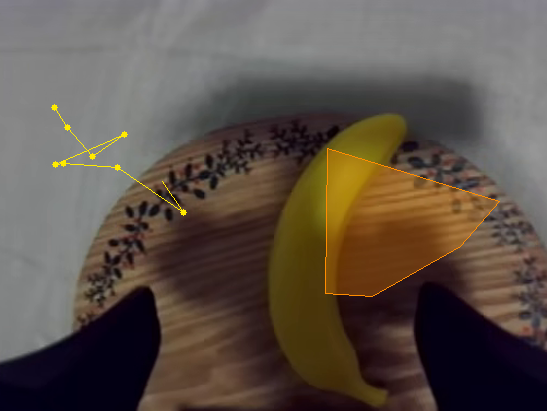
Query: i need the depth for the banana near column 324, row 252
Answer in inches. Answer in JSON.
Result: {"answer_in": 7.4}
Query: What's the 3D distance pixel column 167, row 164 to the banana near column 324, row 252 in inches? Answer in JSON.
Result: {"answer_in": 4.2}
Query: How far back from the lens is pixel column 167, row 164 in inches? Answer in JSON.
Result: {"answer_in": 9.3}
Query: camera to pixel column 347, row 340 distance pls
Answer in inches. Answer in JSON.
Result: {"answer_in": 8.0}
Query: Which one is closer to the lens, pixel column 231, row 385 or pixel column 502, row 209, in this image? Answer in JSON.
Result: {"answer": "pixel column 502, row 209"}
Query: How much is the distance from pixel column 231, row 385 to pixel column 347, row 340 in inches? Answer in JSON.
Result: {"answer_in": 3.1}
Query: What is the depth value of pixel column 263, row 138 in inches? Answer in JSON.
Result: {"answer_in": 8.8}
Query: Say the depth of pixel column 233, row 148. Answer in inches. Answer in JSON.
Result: {"answer_in": 9.0}
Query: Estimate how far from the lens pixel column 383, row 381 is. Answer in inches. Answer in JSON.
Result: {"answer_in": 8.3}
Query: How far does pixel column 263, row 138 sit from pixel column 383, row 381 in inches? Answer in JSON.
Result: {"answer_in": 5.8}
